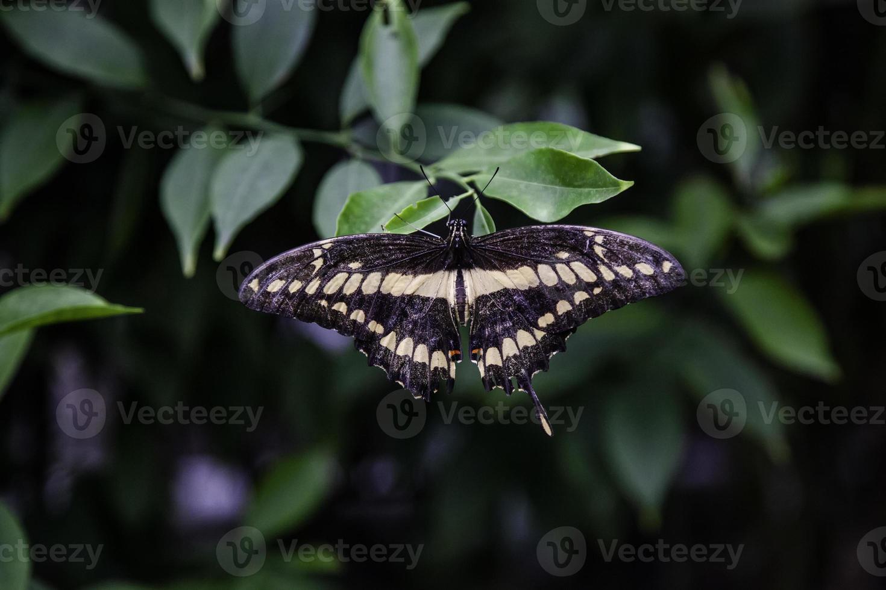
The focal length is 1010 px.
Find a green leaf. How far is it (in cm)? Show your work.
Position in the image: (528, 142)
Endpoints: (434, 165), (638, 146)
Size in the image = √((638 − 434)² + (165 − 146)²) = 205 px
Real size ≈ 5.0 cm
Distance = focal length × real size ÷ size in the image = 1010 × 5.0 ÷ 205 = 24.6 cm
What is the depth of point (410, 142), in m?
0.29
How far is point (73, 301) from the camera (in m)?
0.25
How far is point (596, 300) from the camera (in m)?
0.25
